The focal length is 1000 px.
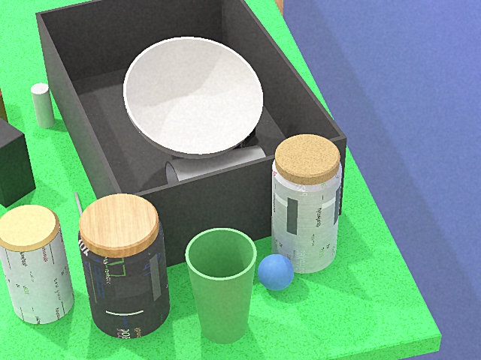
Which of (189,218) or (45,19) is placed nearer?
(189,218)

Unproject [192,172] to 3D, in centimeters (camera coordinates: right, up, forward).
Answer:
(-5.5, 0.8, 113.2)

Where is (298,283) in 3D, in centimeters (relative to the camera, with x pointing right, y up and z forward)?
(6.4, -11.5, 109.9)

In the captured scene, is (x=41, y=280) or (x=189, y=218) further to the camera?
(x=189, y=218)

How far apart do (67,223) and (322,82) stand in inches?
49.05

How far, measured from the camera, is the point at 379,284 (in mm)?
1097

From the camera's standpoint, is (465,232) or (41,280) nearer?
(41,280)

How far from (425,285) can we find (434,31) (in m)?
0.509

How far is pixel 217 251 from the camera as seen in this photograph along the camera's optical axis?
1021 millimetres

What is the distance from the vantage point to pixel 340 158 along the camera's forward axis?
1114 mm

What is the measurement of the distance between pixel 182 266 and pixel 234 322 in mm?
131

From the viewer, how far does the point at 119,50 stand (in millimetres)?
1369

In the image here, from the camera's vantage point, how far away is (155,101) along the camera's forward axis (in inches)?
47.20

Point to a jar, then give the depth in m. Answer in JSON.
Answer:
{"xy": [124, 265], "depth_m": 0.963}

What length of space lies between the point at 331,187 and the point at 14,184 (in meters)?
0.396

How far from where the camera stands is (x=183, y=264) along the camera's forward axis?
1123mm

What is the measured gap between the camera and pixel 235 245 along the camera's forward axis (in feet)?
3.322

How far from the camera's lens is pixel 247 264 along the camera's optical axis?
1011 mm
